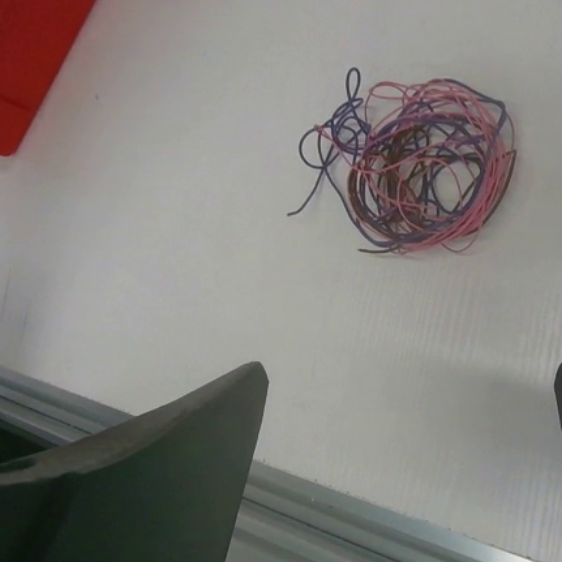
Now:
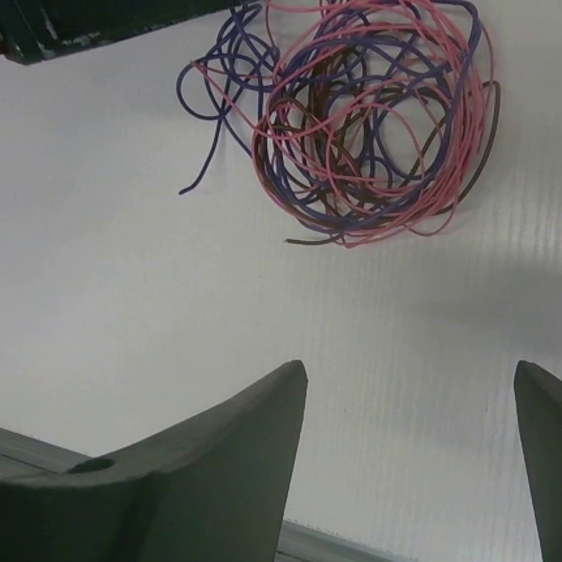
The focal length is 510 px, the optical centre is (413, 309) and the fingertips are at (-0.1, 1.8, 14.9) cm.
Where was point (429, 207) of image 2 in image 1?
[460, 229]
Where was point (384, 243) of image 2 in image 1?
[427, 256]
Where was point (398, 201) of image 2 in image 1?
[440, 224]
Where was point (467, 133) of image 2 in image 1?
[491, 181]
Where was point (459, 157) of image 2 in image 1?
[484, 196]
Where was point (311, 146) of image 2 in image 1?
[385, 187]
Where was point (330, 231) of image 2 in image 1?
[389, 243]
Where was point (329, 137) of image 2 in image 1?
[399, 181]
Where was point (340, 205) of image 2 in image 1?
[400, 226]
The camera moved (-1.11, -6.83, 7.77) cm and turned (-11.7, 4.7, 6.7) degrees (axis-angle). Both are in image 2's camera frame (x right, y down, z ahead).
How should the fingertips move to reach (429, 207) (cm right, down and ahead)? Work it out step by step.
Same point in image 1: (460, 229)
Lens distortion: small
Corrected for the turn = (460, 229) rotated by (11.7, -4.7, -6.7) degrees = (403, 115)
Parallax in y = 115 - 207 = -92 px
Pixels from centre = 115 - 309 = -194 px
Depth = (focal length × move down - pixels from centre × move ahead) / parallax = (510 × (-6.83) - (-194) × 7.77) / (-92) = (-3483.3 - (-1507.38)) / (-92) = -1975.92 / (-92) = 21.5 cm
Right of the camera = (x - centre x) × depth / focal length = (429 - 413) × 21.5 / 510 = 0.7 cm
Down from the camera = (y - centre y) × depth / focal length = (207 - 309) × 21.5 / 510 = -4.3 cm
Offset = (right, down, depth) - fingertips = (0.7, -4.3, 21.5) - (-0.1, 1.8, 14.9) = (0.8, -6.1, 6.6) cm
Between the fingers? no
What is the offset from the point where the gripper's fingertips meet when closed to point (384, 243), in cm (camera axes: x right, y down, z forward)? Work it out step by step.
Same point in image 1: (427, 256)
Lens distortion: small
Corrected for the turn = (427, 256) rotated by (11.7, -4.7, -6.7) degrees = (372, 148)
Parallax in y = 148 - 243 = -95 px
Pixels from centre = 148 - 309 = -161 px
Depth = (focal length × move down - pixels from centre × move ahead) / parallax = (510 × (-6.83) - (-161) × 7.77) / (-95) = (-3483.3 - (-1250.97)) / (-95) = -2232.33 / (-95) = 23.5 cm
Right of the camera = (x - centre x) × depth / focal length = (384 - 413) × 23.5 / 510 = -1.3 cm
Down from the camera = (y - centre y) × depth / focal length = (243 - 309) × 23.5 / 510 = -3.0 cm
Offset = (right, down, depth) - fingertips = (-1.3, -3.0, 23.5) - (-0.1, 1.8, 14.9) = (-1.2, -4.8, 8.6) cm
Between the fingers? no
